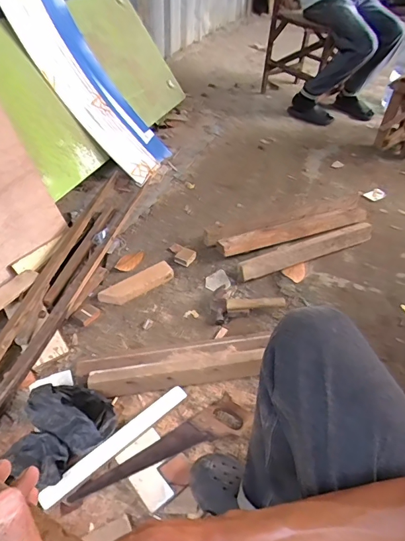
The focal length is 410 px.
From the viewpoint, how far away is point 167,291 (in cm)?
124.1

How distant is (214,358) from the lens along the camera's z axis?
1.007 m

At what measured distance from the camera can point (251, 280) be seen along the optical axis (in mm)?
1280

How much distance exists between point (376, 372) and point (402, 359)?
72.6 cm

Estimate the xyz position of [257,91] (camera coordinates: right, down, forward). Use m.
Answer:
(0.324, -1.061, 2.403)

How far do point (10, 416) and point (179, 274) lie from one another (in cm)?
60.8

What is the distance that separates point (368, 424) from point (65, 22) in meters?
1.637

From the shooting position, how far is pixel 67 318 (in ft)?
3.731

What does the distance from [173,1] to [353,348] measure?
2473mm

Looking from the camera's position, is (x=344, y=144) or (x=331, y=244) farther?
(x=344, y=144)

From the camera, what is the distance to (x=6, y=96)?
1330 millimetres

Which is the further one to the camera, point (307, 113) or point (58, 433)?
point (307, 113)

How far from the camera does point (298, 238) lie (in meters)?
1.405

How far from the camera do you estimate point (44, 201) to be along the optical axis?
4.245 ft

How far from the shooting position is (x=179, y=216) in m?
1.501

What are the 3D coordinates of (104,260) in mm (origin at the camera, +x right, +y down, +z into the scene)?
(-312, -31, 1295)

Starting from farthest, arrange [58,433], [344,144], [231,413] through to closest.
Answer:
[344,144] → [231,413] → [58,433]

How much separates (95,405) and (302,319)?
1.930 ft

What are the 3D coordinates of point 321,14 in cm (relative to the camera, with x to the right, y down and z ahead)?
(63.3, -135.2, 214.8)

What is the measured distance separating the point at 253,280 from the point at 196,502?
661 mm

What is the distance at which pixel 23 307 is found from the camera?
43.54 inches

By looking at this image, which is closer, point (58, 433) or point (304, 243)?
point (58, 433)

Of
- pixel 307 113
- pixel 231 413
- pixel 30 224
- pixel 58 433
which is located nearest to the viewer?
pixel 58 433
